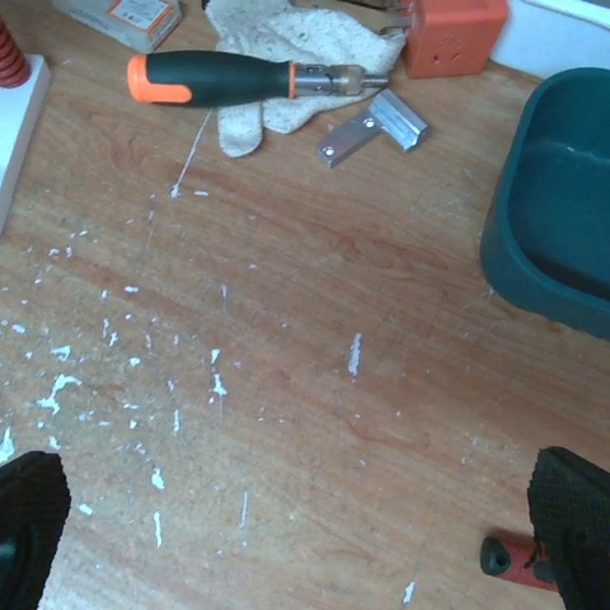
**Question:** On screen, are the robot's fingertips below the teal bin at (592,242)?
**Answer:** Yes.

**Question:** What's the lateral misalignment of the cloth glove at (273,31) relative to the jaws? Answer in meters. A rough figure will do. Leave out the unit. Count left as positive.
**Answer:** 0.02

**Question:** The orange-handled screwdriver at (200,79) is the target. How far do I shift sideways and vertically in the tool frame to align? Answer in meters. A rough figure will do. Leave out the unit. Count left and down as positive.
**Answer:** [0.07, -0.06]

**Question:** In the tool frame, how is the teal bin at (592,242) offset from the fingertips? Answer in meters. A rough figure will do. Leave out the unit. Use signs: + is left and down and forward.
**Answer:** [-0.21, 0.04, 0.26]

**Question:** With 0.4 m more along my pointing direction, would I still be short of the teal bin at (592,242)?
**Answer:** No.

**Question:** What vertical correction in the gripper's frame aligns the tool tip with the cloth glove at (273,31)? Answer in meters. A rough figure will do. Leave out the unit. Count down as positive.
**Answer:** -0.09

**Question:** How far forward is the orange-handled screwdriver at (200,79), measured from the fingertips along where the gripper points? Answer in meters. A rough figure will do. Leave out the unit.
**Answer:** 0.30

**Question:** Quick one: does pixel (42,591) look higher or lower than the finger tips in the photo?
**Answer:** Lower.

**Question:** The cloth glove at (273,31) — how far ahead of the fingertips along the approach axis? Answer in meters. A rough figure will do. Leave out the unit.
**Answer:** 0.38

